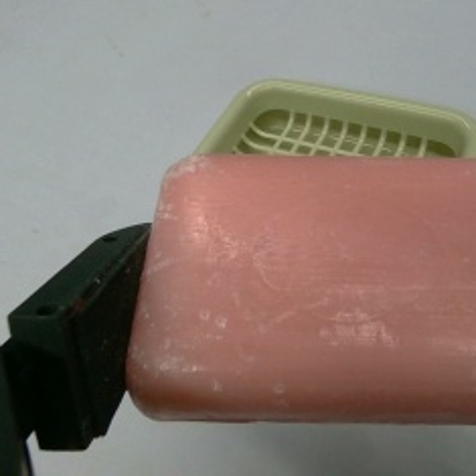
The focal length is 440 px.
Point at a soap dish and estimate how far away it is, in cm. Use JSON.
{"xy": [286, 116], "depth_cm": 23.1}
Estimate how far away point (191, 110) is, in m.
0.273
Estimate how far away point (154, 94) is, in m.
0.289
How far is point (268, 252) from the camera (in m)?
0.081
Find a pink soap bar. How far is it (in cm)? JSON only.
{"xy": [345, 298], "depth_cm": 7.6}
